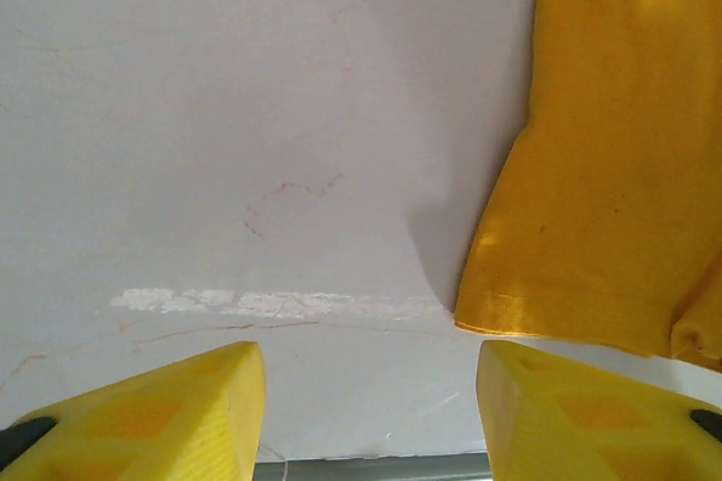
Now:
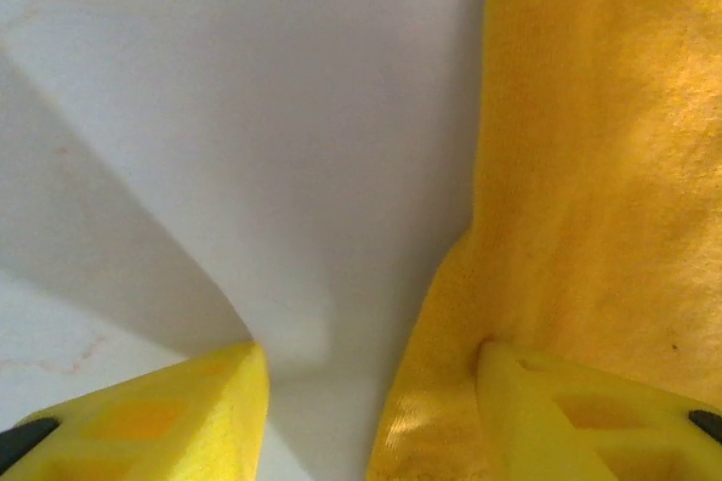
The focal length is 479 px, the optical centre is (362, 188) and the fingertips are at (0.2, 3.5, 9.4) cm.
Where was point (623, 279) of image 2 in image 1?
[591, 166]
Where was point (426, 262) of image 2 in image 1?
[501, 147]
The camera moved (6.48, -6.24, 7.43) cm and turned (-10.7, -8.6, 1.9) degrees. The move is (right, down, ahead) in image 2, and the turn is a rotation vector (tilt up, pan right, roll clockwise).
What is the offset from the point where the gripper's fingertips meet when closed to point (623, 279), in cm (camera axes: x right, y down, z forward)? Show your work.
Same point in image 1: (591, 166)
Lens distortion: small
Corrected for the turn = (591, 166) rotated by (10.7, 8.6, -1.9) degrees = (693, 58)
Disparity in y = 58 − 279 = -221 px
Pixels from centre = 58 − 188 = -130 px
Depth = (focal length × move down − pixels from centre × move ahead) / disparity = (479 × (-6.24) − (-130) × 7.43) / (-221) = (-2988.96 − (-965.9)) / (-221) = -2023.06 / (-221) = 9.2 cm
Right of the camera = (x − centre x) × depth / focal length = (623 − 362) × 9.2 / 479 = 5.0 cm
Down from the camera = (y − centre y) × depth / focal length = (279 − 188) × 9.2 / 479 = 1.7 cm
From the fingertips = (right, down, depth) − fingertips = (5.0, 1.7, 9.2) − (0.2, 3.5, 9.4) = (4.8, -1.8, -0.2) cm
Is that point where the fingertips would close? maybe
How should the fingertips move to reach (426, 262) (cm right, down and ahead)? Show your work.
Same point in image 1: (501, 147)
Lens distortion: small
Corrected for the turn = (501, 147) rotated by (10.7, 8.6, -1.9) degrees = (587, 43)
Disparity in y = 43 − 262 = -219 px
Pixels from centre = 43 − 188 = -145 px
Depth = (focal length × move down − pixels from centre × move ahead) / disparity = (479 × (-6.24) − (-145) × 7.43) / (-219) = (-2988.96 − (-1077.35)) / (-219) = -1911.61 / (-219) = 8.7 cm
Right of the camera = (x − centre x) × depth / focal length = (426 − 362) × 8.7 / 479 = 1.2 cm
Down from the camera = (y − centre y) × depth / focal length = (262 − 188) × 8.7 / 479 = 1.3 cm
From the fingertips = (right, down, depth) − fingertips = (1.2, 1.3, 8.7) − (0.2, 3.5, 9.4) = (1.0, -2.2, -0.7) cm
Is that point where the fingertips would close? no
